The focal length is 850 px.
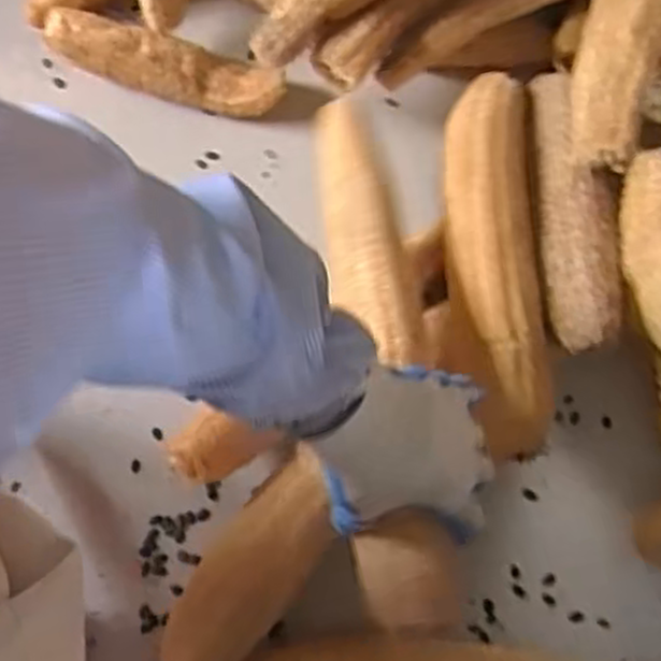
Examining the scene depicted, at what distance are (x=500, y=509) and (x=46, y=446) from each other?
0.399 metres

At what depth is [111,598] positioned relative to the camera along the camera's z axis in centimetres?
71.6

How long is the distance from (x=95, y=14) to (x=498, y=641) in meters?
0.675

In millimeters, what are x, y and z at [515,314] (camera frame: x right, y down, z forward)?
(144, -13, 671)

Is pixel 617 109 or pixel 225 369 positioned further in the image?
pixel 617 109

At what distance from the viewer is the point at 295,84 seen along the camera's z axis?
33.48 inches

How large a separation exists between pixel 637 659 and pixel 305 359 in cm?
49.4

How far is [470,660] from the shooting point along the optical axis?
670 mm

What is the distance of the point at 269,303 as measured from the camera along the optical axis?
0.397 metres

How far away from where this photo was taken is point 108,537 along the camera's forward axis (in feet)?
2.390

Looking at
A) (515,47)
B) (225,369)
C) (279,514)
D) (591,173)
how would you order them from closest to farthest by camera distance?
(225,369)
(279,514)
(591,173)
(515,47)

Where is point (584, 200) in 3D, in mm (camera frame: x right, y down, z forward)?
(212, -109, 718)

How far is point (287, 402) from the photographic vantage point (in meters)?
0.416

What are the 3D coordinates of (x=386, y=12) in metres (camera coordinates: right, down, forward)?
(0.049, -0.279, 0.742)

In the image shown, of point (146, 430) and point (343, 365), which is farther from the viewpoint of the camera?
point (146, 430)

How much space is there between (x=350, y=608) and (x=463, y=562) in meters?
0.112

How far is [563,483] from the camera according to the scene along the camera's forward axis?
0.766 meters

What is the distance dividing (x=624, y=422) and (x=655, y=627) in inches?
6.77

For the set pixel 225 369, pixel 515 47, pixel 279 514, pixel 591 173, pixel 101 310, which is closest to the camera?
pixel 101 310

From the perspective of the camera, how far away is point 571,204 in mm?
716

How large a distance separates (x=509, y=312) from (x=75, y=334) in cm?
42.6

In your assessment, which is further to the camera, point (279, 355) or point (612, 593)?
point (612, 593)

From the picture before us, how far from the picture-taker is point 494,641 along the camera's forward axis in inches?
28.68
